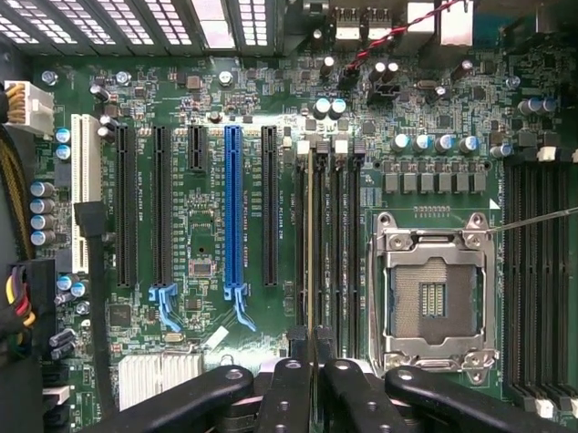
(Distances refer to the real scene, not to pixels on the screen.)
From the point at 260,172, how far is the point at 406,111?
3.67 inches

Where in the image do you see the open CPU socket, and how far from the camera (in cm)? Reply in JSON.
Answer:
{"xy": [435, 298], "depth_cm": 21.0}

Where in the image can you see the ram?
(311,233)

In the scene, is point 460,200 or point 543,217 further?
point 460,200

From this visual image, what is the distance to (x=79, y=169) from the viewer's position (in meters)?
0.19

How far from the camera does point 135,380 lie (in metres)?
0.20

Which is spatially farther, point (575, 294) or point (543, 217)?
point (575, 294)

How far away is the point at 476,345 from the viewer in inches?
8.18

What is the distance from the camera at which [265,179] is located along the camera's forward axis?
0.20 m

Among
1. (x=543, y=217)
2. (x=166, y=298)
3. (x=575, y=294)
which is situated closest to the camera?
(x=543, y=217)

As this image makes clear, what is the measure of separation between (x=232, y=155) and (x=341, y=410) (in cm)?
14.7

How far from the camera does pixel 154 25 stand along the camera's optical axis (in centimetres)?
17.6

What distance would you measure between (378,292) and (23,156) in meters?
0.21

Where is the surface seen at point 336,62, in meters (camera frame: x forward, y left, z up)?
(0.209, -0.028, 0.090)

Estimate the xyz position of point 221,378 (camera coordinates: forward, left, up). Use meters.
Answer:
(0.096, 0.018, -0.044)

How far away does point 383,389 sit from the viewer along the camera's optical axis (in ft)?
0.32

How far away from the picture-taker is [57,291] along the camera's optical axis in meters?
0.20

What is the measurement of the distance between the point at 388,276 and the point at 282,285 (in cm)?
6.2

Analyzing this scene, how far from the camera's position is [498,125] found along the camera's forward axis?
0.701 feet
